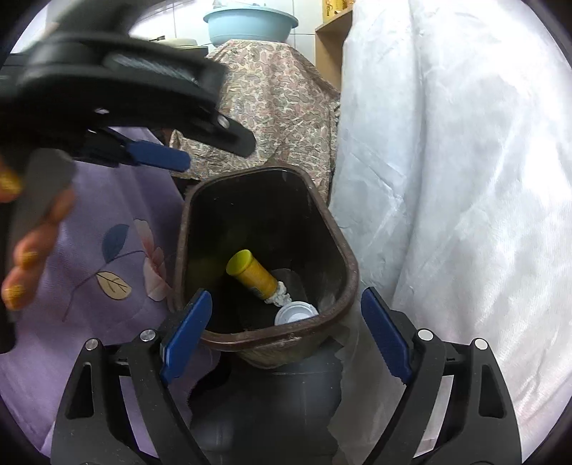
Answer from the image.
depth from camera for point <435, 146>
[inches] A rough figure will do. Approx. 6 in.
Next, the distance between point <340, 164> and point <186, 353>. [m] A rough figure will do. Approx. 0.45 m.
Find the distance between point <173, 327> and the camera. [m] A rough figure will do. Approx. 0.08 m.
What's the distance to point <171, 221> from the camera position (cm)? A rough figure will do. Approx. 36 cm.
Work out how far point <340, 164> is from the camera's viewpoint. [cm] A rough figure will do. Approx. 45 cm.
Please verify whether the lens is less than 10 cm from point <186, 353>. Yep.
